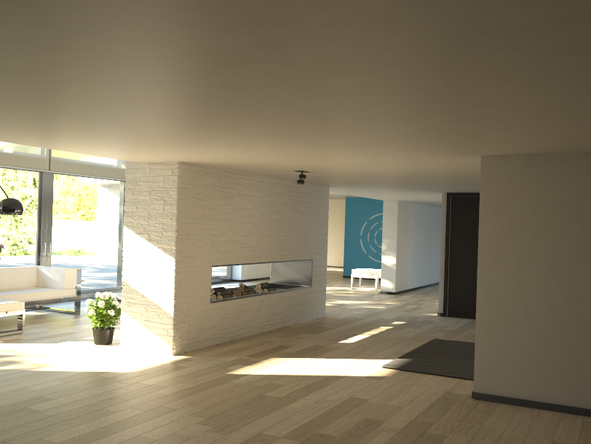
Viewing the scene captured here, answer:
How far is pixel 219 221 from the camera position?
7134 millimetres

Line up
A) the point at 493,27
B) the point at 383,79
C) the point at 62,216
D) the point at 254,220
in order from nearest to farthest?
1. the point at 493,27
2. the point at 383,79
3. the point at 254,220
4. the point at 62,216

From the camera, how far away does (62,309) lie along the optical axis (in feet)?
30.3

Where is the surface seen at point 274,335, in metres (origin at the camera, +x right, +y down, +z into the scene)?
(-0.26, 1.39, 7.87)

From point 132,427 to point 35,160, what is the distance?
22.2 feet

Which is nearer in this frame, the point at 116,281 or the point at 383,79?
the point at 383,79

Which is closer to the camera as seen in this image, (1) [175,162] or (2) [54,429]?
(2) [54,429]

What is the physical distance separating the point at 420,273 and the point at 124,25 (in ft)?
44.5

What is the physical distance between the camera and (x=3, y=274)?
28.1 ft

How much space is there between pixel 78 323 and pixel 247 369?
330 cm

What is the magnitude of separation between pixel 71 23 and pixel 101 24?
0.10 m

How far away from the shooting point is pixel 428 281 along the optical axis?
51.4 ft

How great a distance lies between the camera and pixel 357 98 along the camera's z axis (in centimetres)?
310

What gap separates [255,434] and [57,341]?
3.70 m

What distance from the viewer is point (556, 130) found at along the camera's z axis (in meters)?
3.86

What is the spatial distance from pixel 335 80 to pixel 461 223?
784cm

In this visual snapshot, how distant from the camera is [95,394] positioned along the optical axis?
4.90 m

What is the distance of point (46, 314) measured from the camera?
351 inches

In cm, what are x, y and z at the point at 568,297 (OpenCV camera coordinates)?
(205, 57, 492)

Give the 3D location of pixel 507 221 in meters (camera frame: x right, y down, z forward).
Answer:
(1.67, -0.01, 5.13)

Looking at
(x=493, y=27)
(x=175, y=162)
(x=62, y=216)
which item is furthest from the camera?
(x=62, y=216)

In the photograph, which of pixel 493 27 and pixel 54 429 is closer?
pixel 493 27

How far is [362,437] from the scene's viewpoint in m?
4.13
